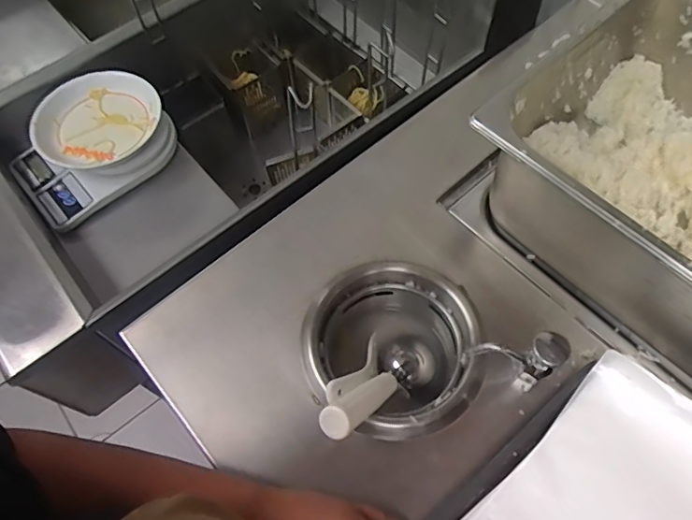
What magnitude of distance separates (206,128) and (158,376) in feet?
1.85

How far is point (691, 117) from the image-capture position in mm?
606

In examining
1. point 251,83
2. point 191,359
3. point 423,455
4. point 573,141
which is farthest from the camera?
point 251,83

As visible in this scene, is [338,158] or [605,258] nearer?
[605,258]

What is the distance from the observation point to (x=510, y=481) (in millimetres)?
425

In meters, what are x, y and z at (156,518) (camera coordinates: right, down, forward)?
(-0.112, 0.153, 0.308)

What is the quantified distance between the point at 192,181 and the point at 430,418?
0.50m

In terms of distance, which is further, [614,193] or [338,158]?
[338,158]

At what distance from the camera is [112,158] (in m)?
0.71

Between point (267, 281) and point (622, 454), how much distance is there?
1.145 ft

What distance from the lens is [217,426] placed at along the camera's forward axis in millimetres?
482

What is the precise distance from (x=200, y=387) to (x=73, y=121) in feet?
1.54

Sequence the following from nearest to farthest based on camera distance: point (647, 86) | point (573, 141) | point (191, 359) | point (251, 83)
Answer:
1. point (191, 359)
2. point (573, 141)
3. point (647, 86)
4. point (251, 83)

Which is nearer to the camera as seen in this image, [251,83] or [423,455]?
[423,455]

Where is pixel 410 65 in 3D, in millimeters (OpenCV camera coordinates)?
(106, -321, 862)

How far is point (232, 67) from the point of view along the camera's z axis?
3.128 feet

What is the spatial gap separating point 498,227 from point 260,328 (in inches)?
10.84

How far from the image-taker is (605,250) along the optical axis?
45.7 centimetres

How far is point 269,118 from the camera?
0.98 metres

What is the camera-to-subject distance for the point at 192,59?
0.89 meters

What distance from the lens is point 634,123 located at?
1.990 feet

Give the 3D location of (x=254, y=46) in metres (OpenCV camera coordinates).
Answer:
(-0.164, -0.384, 0.938)

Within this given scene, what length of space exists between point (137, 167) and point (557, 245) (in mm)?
559
